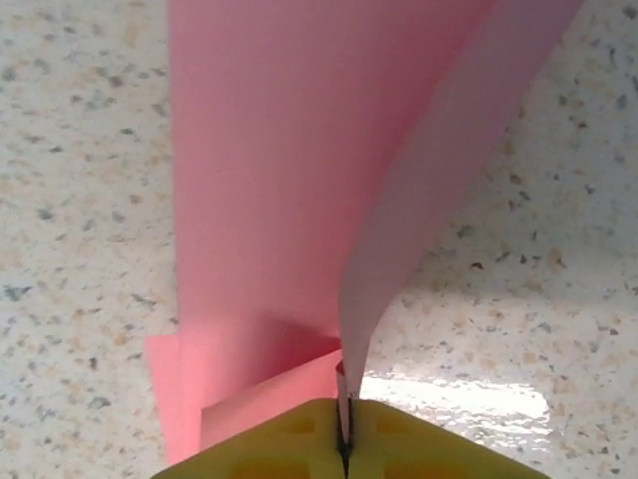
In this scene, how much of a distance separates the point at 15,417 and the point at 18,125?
86mm

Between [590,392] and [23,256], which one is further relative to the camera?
[23,256]

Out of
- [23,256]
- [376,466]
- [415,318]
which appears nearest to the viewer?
[376,466]

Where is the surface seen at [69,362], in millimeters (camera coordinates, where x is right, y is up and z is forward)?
(-69, -34, 149)

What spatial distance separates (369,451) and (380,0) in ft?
0.279

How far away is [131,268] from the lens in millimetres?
136

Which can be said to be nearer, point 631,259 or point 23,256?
point 631,259

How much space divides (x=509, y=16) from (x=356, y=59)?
3.2 centimetres

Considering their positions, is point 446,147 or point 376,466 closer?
point 376,466

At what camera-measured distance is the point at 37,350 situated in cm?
15.0

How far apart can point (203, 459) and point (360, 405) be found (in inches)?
1.09

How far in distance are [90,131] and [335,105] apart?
0.061 m

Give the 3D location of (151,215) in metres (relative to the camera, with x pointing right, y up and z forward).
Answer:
(-0.041, 0.006, 0.131)

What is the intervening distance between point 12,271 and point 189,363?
5.5 cm

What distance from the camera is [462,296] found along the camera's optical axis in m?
0.118

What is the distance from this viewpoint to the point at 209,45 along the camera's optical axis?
117 millimetres

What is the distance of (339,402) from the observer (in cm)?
8.8

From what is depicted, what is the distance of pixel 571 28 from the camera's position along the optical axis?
100 millimetres

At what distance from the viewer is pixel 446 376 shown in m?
0.124

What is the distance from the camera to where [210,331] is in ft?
0.443

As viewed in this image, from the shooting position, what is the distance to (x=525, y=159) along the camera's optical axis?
0.108 m

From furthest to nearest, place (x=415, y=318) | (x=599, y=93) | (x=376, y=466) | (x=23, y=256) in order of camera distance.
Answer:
(x=23, y=256) > (x=415, y=318) > (x=599, y=93) > (x=376, y=466)

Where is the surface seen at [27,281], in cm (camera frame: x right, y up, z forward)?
(-7.9, -1.1, 14.5)
